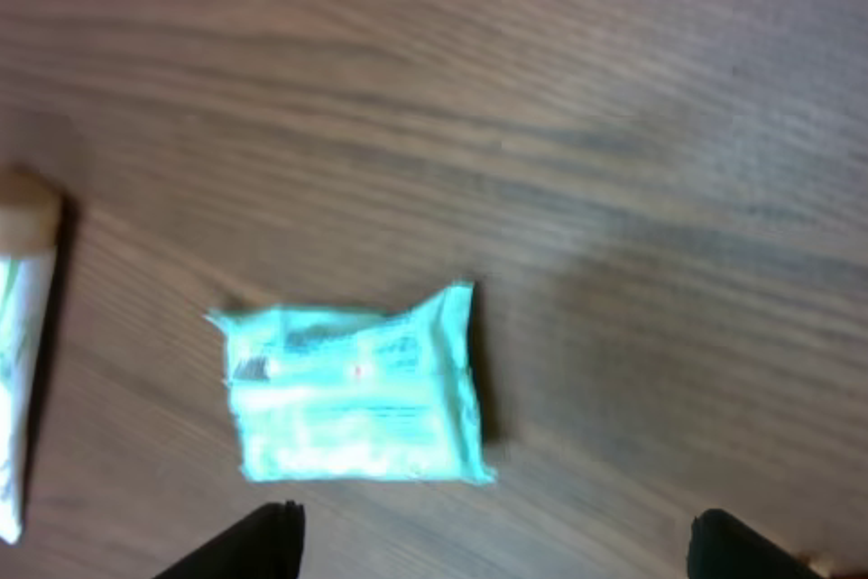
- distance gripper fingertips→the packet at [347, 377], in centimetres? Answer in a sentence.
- The gap is 16.0 cm.
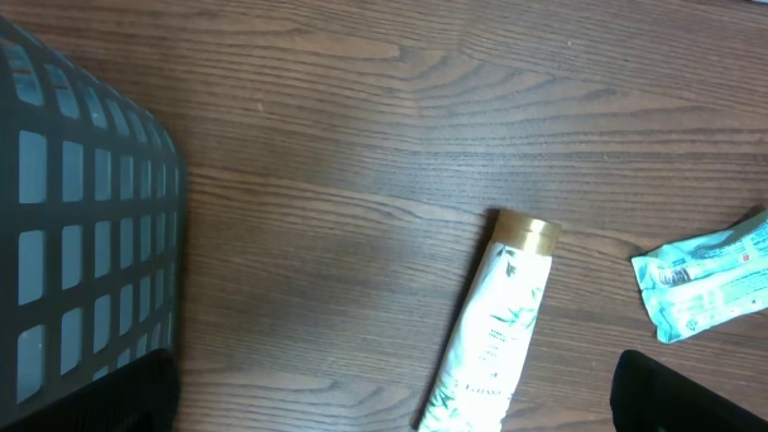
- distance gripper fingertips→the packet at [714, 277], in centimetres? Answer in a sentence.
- The gap is 38.7 cm.
